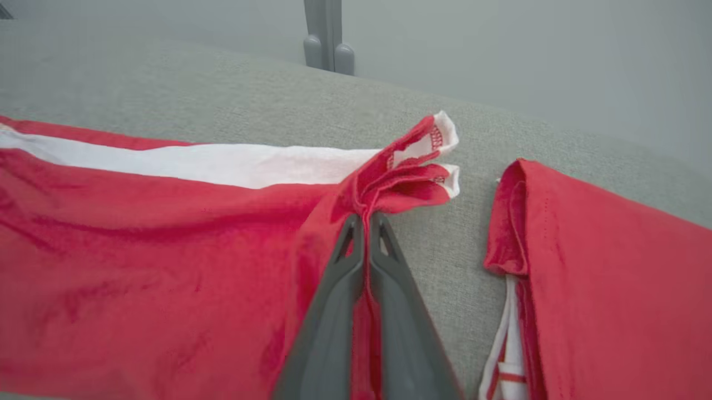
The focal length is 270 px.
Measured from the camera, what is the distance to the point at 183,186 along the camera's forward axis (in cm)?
20.0

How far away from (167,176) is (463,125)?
25.5 centimetres

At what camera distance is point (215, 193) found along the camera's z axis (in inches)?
7.72

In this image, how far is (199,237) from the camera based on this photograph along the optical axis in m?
0.188

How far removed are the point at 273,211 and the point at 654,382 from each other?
0.788 feet

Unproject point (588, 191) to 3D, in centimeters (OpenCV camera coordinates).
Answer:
(16.3, -0.5, 18.7)

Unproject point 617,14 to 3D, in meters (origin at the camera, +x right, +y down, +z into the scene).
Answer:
(0.368, -0.260, 0.362)

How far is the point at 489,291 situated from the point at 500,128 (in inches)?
6.68

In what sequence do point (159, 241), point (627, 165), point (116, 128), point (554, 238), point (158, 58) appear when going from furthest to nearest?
1. point (158, 58)
2. point (627, 165)
3. point (116, 128)
4. point (159, 241)
5. point (554, 238)

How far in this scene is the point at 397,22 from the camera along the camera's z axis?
1.363 ft

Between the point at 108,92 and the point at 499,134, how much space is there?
1.222ft

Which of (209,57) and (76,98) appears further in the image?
(209,57)

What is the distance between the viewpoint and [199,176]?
197mm

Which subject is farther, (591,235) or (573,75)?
(573,75)

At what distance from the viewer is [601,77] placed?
1.315 feet

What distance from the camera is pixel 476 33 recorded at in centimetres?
40.0

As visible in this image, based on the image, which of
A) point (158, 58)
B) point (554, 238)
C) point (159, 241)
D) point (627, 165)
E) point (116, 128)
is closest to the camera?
point (554, 238)

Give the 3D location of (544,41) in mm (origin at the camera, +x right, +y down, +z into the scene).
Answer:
(276, -231, 390)

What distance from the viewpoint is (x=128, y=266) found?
6.87 inches

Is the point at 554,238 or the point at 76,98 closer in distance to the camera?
the point at 554,238

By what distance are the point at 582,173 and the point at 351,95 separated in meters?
0.227

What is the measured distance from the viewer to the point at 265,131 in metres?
0.234

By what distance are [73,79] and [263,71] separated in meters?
0.187
